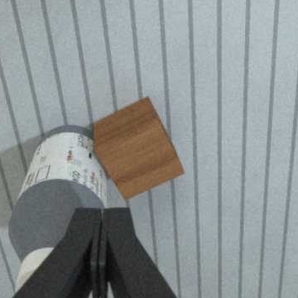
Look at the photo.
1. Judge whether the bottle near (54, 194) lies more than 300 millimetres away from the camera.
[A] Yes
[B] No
[B]
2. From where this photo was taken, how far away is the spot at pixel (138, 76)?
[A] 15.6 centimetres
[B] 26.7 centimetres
[B]
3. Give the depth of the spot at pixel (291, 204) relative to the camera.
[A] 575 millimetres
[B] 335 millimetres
[B]
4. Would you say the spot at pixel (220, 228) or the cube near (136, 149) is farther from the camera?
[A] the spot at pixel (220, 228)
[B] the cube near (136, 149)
[A]
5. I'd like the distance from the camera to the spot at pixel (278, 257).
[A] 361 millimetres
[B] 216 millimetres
[A]
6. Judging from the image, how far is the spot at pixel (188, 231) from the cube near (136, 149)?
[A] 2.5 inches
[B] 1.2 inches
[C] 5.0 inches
[C]
